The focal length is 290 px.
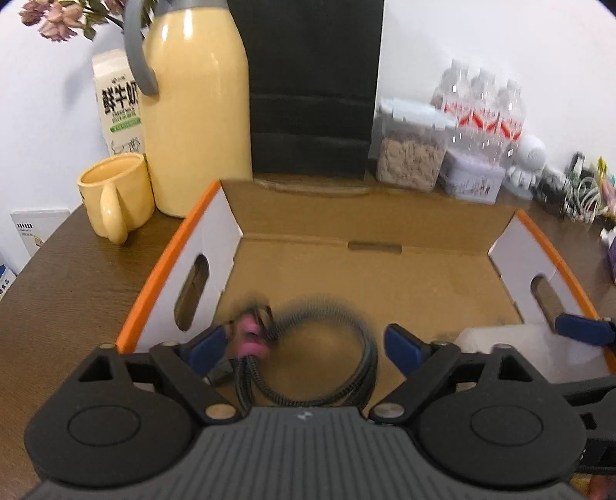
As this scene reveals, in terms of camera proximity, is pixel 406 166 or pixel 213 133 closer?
pixel 213 133

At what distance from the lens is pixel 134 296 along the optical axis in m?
0.232

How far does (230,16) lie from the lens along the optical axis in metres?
0.233

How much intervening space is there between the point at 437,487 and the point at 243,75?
361 millimetres

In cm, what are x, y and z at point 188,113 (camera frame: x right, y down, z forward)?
(-12.3, -15.1, 25.6)

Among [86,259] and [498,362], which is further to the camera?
[86,259]

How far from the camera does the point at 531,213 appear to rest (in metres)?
0.415

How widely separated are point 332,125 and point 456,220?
0.227 meters

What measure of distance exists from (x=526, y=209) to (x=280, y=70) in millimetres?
498

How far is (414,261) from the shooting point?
28.7cm

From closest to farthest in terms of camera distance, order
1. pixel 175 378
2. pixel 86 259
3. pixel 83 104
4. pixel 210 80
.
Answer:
pixel 175 378 → pixel 210 80 → pixel 86 259 → pixel 83 104

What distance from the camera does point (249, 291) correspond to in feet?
0.805

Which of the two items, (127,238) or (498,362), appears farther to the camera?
(127,238)

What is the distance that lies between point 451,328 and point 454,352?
0.517 ft

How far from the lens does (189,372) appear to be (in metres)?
0.076

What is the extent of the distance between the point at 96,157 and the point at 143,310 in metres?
0.644

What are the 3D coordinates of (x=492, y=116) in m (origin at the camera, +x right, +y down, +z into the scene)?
(0.343, -0.258, 0.398)

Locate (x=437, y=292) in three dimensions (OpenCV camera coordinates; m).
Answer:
(0.126, 0.034, 0.255)

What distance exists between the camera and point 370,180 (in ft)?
1.430

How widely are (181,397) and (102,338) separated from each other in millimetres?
192

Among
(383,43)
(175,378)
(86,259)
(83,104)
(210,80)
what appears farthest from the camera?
(83,104)

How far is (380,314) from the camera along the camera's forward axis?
235 mm

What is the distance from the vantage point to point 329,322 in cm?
22.6
